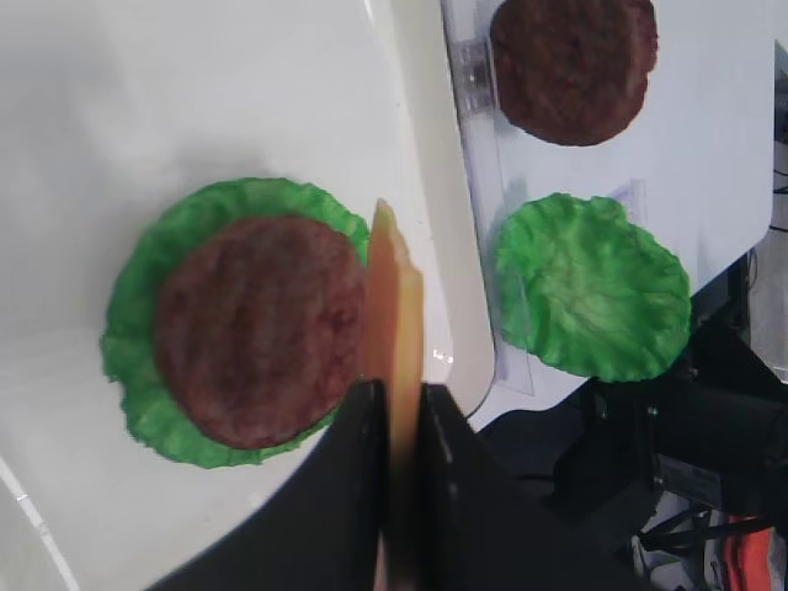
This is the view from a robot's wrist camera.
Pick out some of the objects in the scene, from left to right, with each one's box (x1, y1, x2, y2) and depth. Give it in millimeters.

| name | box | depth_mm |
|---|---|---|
| white tray | [0, 0, 494, 591] | 219 |
| green toy lettuce | [101, 179, 369, 468] | 223 |
| brown toy patty | [155, 215, 364, 449] | 222 |
| white tray | [442, 0, 773, 428] | 524 |
| brown toy patty | [490, 0, 657, 145] | 300 |
| green toy lettuce | [495, 193, 691, 382] | 351 |

